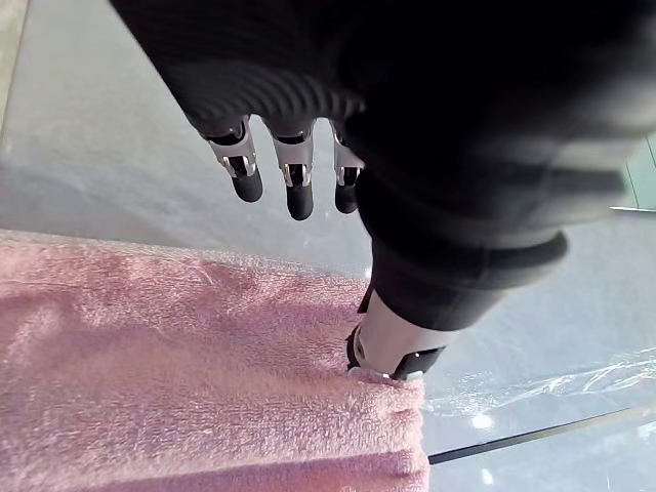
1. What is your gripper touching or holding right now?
A finger is touching the edge of a pink towel.
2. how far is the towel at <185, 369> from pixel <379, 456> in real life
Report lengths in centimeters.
10.7 cm
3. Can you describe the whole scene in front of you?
A pink, fluffy towel lies across a shiny pale grey surface in bright light. Black robotic hands with silver and black fingers reach in from the top, and one of them is at the towel's edge. A thin dark line runs across the grey surface at the lower right.
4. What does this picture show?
It shows black and silver robotic fingers above a pale grey surface, with a pink towel spread out beneath them.
